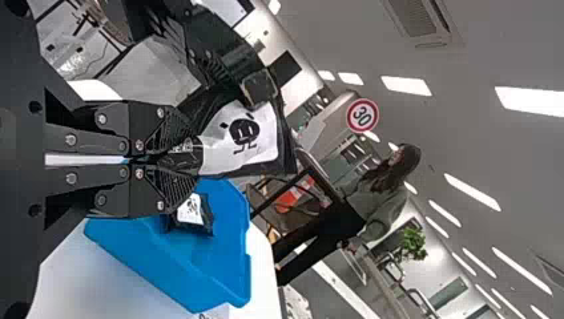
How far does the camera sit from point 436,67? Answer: 318.5 cm
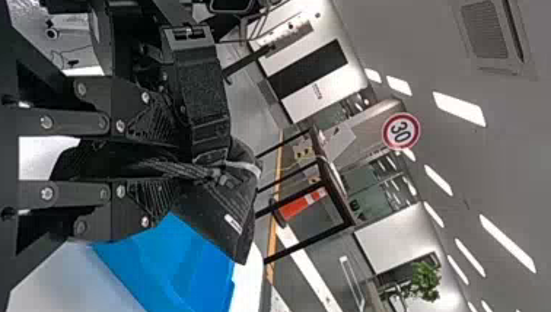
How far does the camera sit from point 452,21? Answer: 322.7 cm
